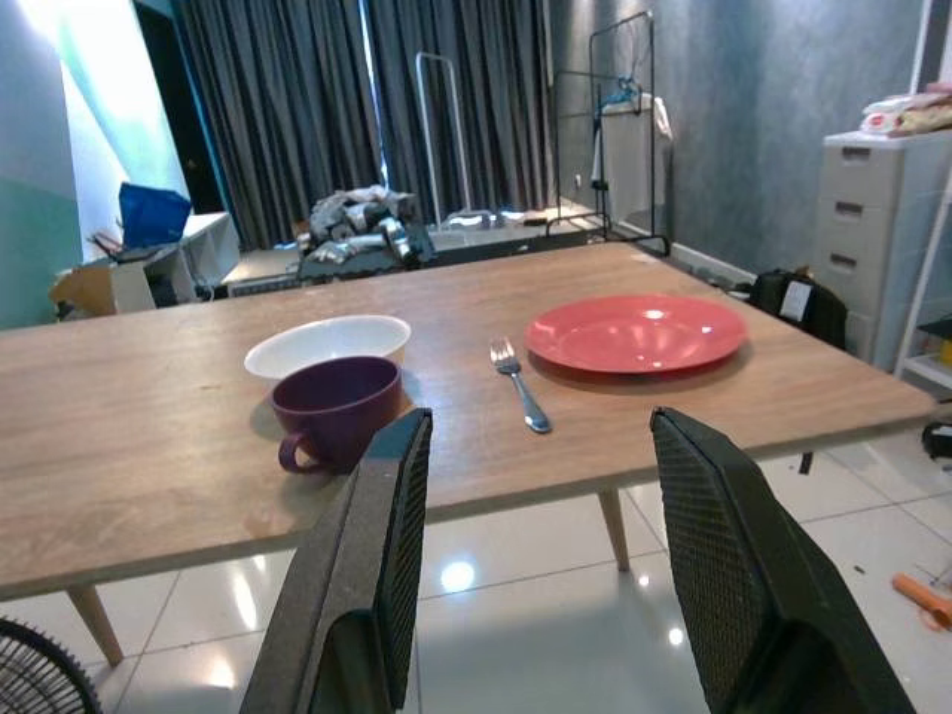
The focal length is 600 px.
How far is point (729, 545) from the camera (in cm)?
7.4
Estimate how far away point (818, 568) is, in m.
0.072
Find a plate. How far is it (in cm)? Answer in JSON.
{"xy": [619, 333], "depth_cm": 63.0}
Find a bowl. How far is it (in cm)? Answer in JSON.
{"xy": [351, 335], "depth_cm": 65.9}
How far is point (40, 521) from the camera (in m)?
0.446
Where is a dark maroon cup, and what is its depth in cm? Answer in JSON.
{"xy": [348, 415], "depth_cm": 40.7}
